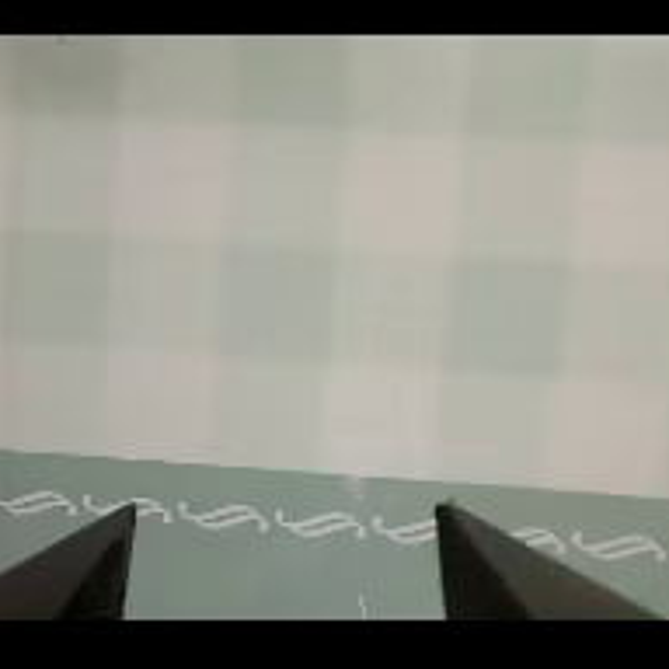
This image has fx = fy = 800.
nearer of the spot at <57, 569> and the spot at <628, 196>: the spot at <57, 569>
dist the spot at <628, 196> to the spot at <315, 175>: 11 centimeters
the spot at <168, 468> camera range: 30 centimeters
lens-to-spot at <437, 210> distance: 30 centimeters
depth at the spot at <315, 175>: 30 centimeters
